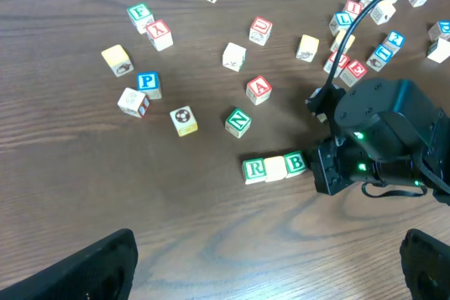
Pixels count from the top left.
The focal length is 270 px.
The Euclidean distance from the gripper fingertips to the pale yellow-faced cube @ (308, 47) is 17in.
